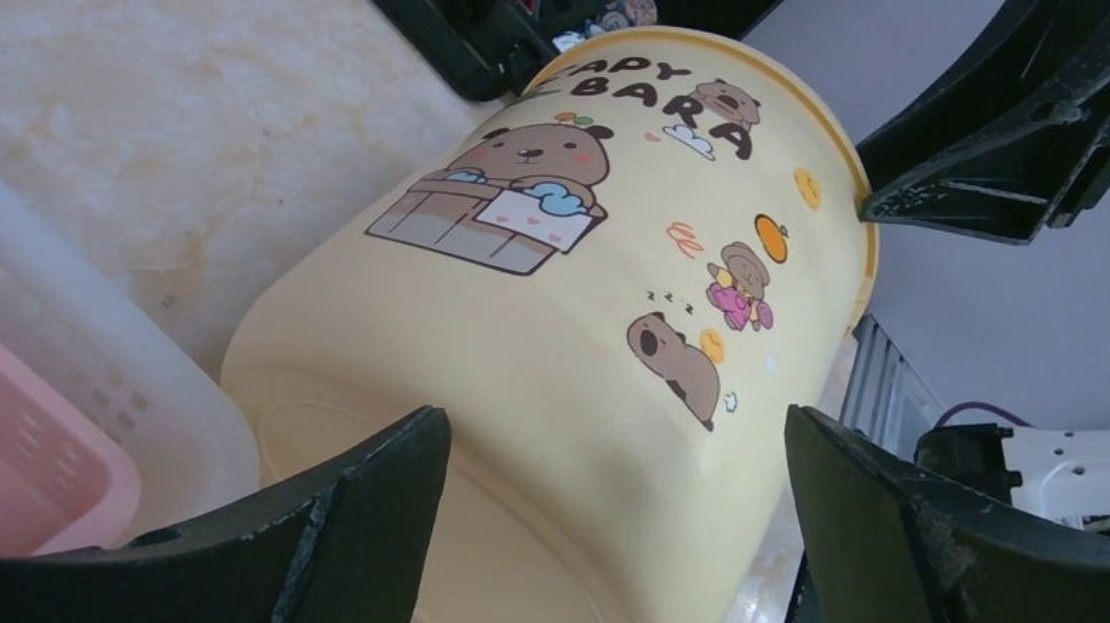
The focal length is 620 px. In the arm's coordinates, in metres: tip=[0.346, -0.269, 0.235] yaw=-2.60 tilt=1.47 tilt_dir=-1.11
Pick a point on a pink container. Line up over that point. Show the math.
Pink container: at (69, 476)
Spot straight below the gripper: (575, 445)
Offset right in the picture ≈ -0.109 m
Offset up in the picture ≈ 0.006 m (measured in the arm's xy plane; from this camera angle, the point appears below the landing spot)
Picture right, in the arm's axes = (cos(yaw), sin(yaw)) = (cos(-2.60), sin(-2.60)) = (-0.857, -0.516)
Picture up, in the arm's axes = (-sin(yaw), cos(yaw)) = (0.516, -0.857)
Move = offset right × picture right + offset up × picture up = -0.109 × (-0.857, -0.516) + 0.006 × (0.516, -0.857) = (0.097, 0.051) m
New position = tip + move = (0.346, -0.269) + (0.097, 0.051) = (0.443, -0.218) m
Distance to move = √(0.097² + 0.051²) = 0.110 m
Lined up to begin with (within 0.02 m)? 0.110 ≥ 0.02, so no
